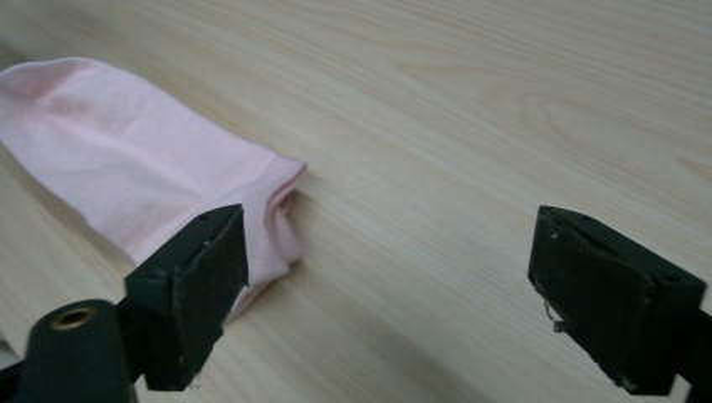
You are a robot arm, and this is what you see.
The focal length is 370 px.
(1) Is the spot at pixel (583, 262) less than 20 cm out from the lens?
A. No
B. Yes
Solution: B.
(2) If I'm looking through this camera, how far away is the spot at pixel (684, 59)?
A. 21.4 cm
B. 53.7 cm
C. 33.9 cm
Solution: A.
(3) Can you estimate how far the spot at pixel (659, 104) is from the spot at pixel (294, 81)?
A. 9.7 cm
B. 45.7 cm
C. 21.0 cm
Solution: C.
